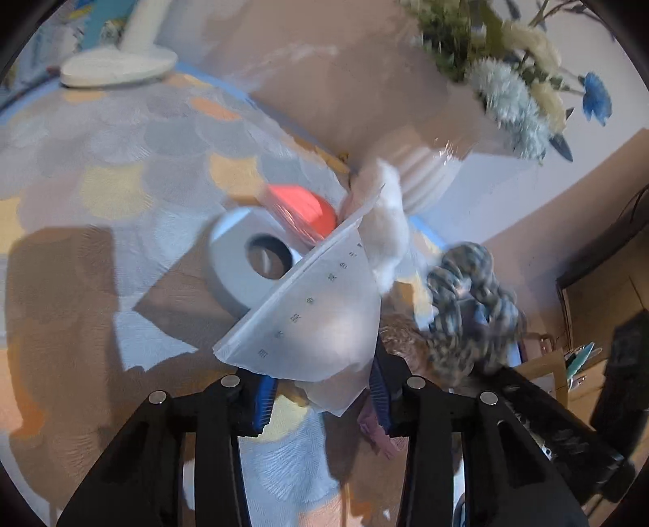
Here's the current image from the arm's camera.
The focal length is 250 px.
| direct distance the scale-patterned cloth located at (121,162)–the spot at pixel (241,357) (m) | 0.143 |
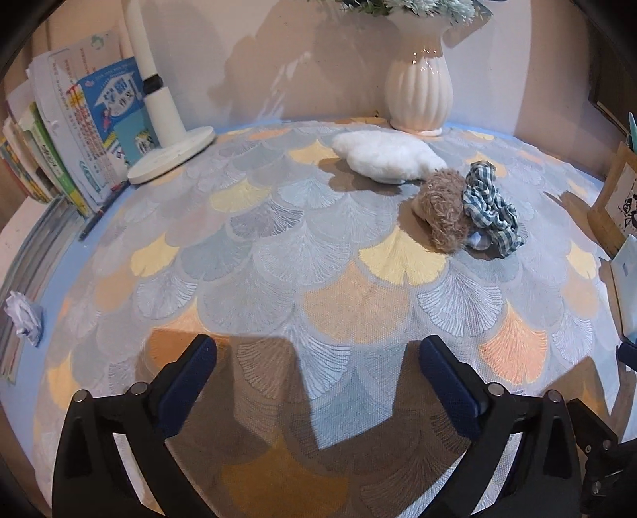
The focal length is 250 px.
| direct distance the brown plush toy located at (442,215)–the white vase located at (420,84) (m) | 0.195 |
